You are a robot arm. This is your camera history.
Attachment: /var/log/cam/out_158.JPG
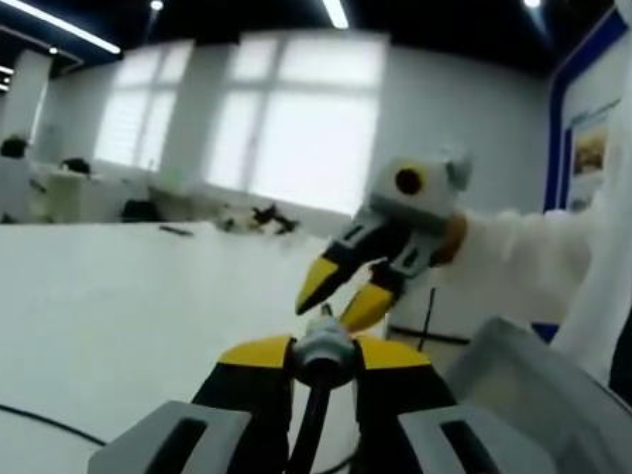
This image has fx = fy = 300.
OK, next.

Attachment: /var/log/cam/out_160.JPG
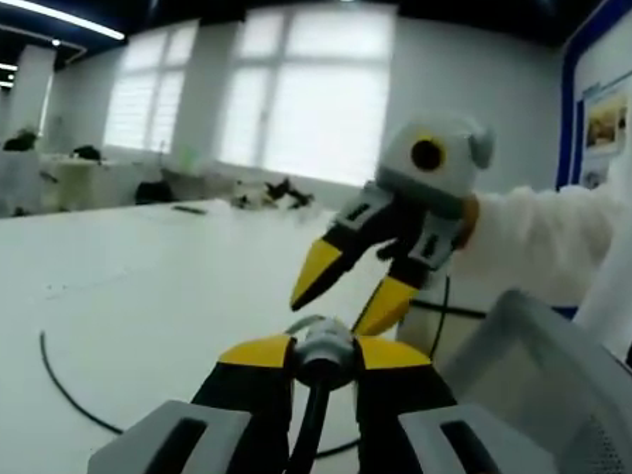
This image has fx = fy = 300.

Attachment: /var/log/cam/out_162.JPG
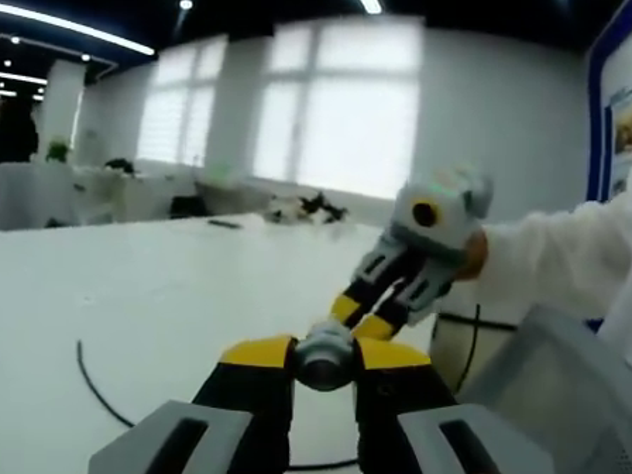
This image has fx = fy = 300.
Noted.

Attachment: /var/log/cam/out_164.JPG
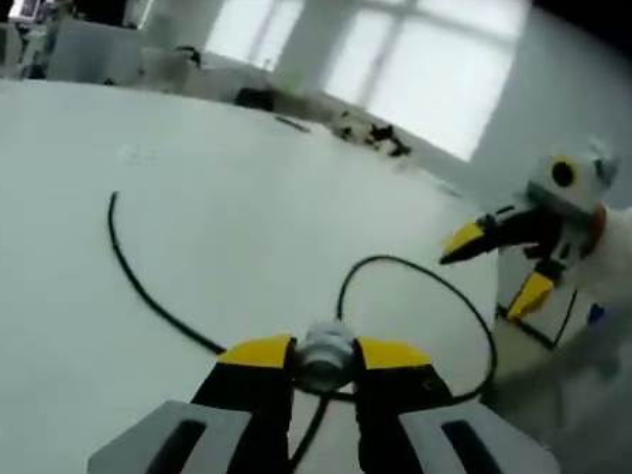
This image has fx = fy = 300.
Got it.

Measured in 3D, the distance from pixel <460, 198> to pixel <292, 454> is 1646 millimeters.
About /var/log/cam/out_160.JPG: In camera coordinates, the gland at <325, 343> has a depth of 101 millimeters.
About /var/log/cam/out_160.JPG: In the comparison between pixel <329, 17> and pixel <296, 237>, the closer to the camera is pixel <296, 237>.
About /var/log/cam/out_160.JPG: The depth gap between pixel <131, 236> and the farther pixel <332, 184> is 1701 millimeters.
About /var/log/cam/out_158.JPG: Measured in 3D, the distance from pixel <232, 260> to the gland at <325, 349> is 1084 millimeters.
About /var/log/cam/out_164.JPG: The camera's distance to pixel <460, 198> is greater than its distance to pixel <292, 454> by 1376 millimeters.
